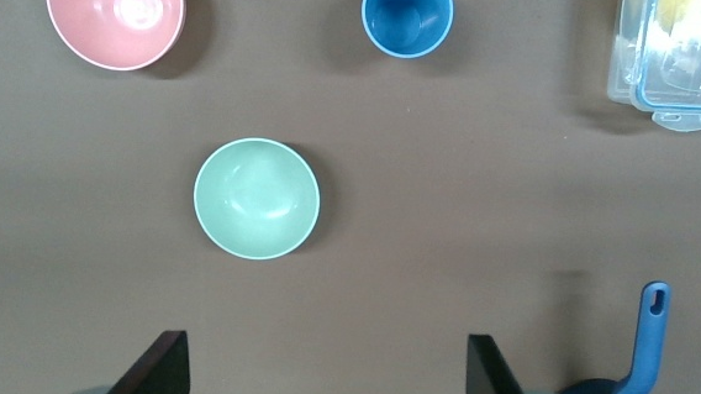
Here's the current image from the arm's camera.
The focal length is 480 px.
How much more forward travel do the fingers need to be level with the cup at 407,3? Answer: roughly 37.8 centimetres
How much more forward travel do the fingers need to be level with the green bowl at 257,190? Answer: roughly 40.2 centimetres
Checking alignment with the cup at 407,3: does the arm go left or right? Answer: right
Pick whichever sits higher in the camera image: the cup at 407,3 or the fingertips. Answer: the cup at 407,3
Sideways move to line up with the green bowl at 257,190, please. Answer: left by 11.1 centimetres
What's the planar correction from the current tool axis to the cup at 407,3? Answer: right by 6.2 centimetres, up by 19.9 centimetres
